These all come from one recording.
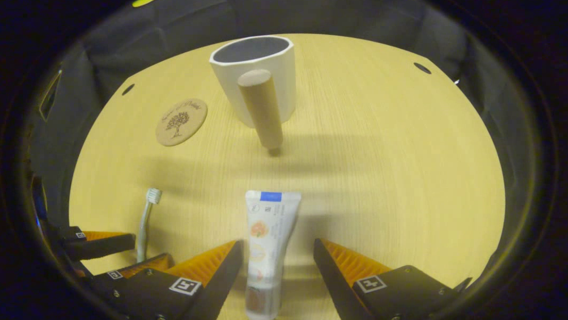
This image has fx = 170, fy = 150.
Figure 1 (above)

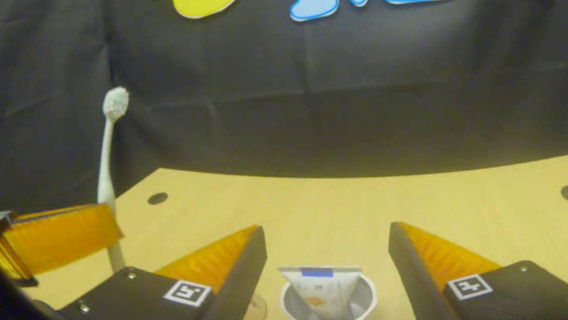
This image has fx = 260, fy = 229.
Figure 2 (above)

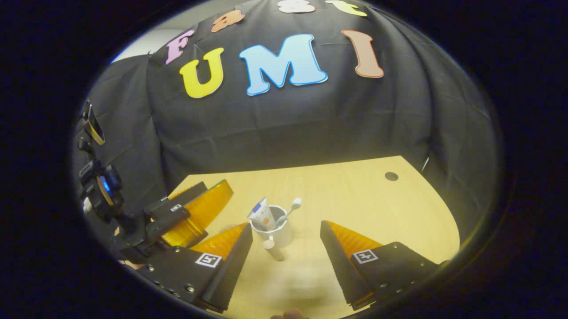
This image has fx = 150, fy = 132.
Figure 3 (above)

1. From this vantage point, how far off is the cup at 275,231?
0.226 meters
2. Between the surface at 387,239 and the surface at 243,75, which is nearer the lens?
the surface at 387,239
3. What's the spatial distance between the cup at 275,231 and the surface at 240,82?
0.634 meters
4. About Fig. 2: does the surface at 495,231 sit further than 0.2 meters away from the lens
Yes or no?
yes
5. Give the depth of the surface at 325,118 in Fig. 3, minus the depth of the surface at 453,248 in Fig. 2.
0.426 meters
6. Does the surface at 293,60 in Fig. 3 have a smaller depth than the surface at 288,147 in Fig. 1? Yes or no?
no
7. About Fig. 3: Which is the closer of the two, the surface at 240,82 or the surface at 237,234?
the surface at 237,234
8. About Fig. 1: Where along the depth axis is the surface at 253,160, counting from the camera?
0.154 meters
